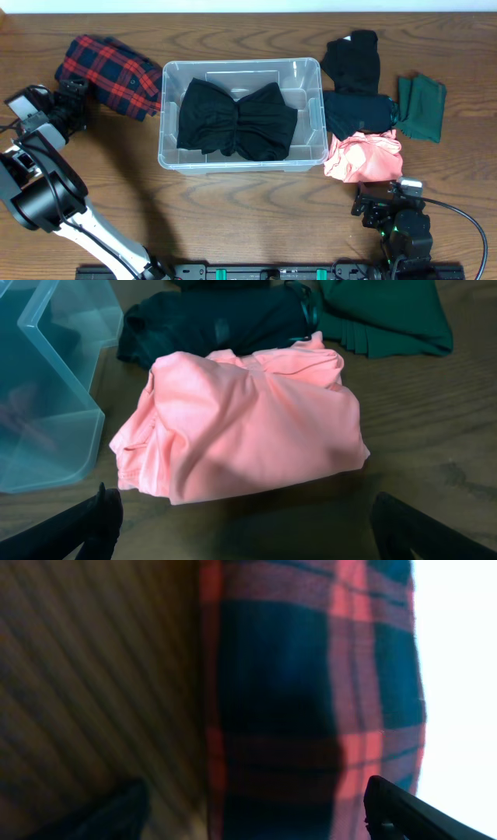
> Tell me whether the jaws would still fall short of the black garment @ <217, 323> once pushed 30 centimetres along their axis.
nope
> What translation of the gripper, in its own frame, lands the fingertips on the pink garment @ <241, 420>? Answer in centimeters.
left: 0.3, up: 1.0, forward: 6.0
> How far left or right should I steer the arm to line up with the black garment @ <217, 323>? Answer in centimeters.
left: 2.9
